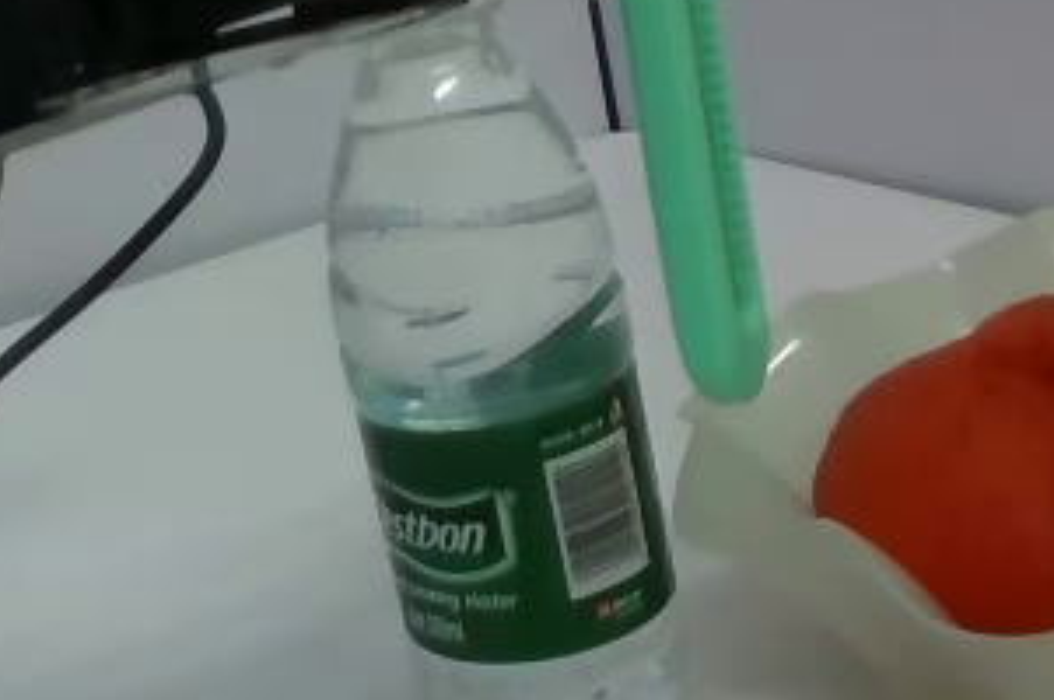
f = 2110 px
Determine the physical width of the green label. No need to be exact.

6 cm

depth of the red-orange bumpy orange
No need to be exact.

43 cm

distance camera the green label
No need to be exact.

42 cm

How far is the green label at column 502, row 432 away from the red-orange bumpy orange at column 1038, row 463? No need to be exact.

11 cm

